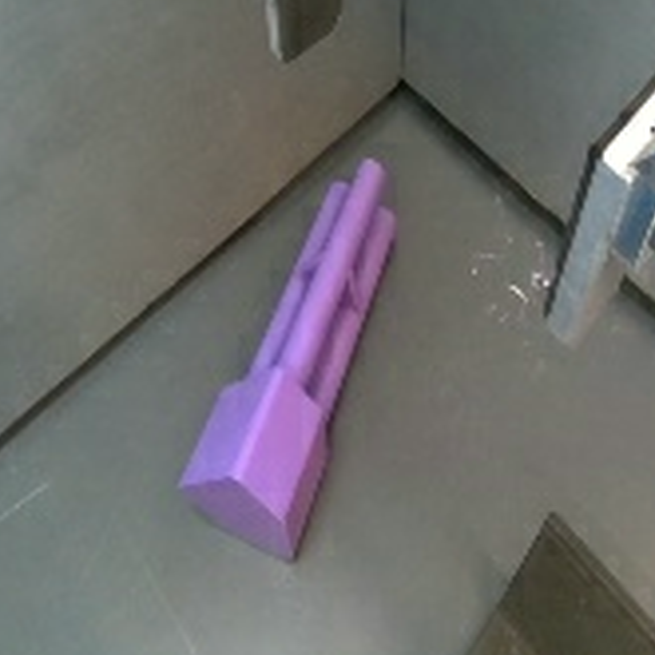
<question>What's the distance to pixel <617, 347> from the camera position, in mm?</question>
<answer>About 315 millimetres</answer>
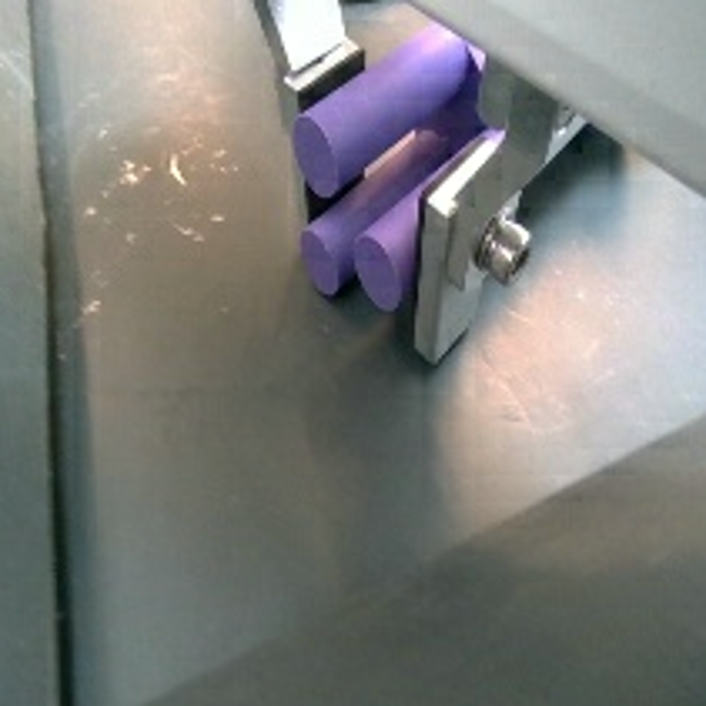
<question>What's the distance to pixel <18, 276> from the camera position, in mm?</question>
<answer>About 131 millimetres</answer>
